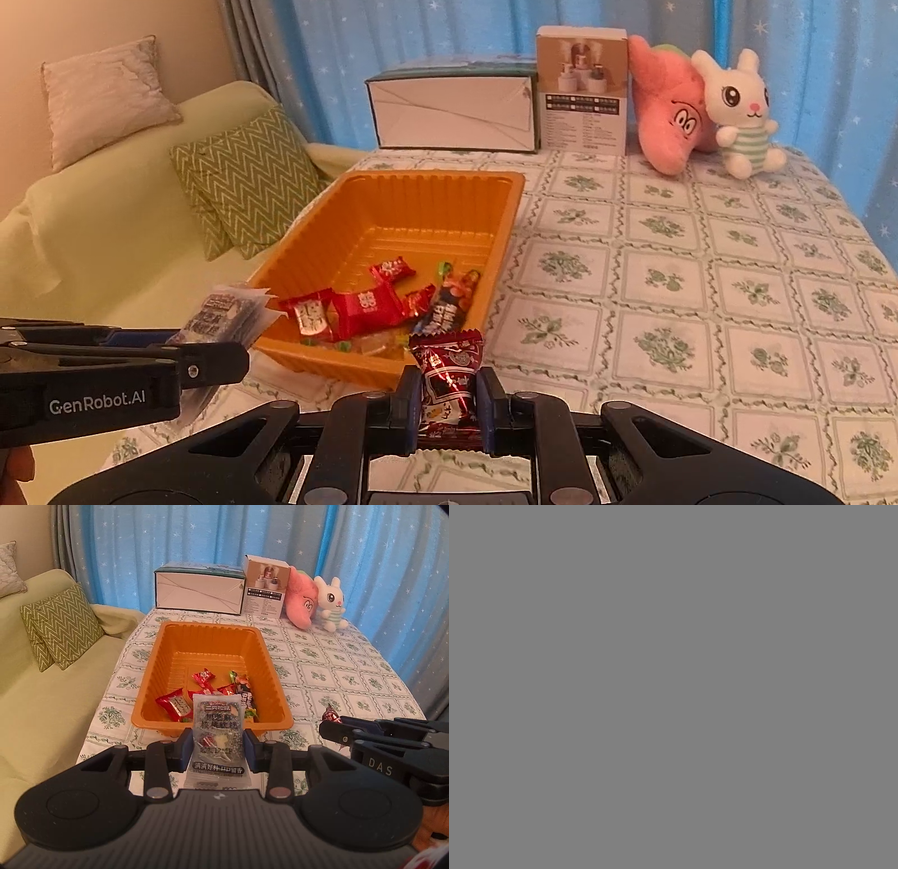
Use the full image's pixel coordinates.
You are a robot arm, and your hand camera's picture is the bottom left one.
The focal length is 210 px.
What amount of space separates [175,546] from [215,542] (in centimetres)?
18.8

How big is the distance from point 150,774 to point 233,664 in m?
0.40

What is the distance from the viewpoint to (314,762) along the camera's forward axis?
0.258ft

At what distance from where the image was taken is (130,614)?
992mm

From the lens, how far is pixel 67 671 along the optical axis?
2.767 feet

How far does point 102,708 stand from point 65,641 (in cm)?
82.4

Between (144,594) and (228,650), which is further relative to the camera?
(144,594)

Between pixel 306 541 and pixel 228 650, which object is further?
pixel 306 541

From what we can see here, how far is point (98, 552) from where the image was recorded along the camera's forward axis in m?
0.91

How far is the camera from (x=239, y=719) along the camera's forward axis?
15.7cm

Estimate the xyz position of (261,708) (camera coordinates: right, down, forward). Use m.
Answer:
(0.071, 0.044, 0.346)

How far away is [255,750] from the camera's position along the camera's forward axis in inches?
4.13

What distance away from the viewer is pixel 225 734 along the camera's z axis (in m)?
0.15

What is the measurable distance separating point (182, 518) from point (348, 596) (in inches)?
32.28

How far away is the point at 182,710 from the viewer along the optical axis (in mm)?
309

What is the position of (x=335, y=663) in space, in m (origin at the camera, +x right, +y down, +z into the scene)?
(0.312, -0.048, 0.496)

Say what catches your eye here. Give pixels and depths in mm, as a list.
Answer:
- dark packet [247,697]: 354 mm
- orange tray [166,684]: 375 mm
- grey sesame-cake sachet [217,729]: 151 mm
- flowered tablecloth [336,673]: 469 mm
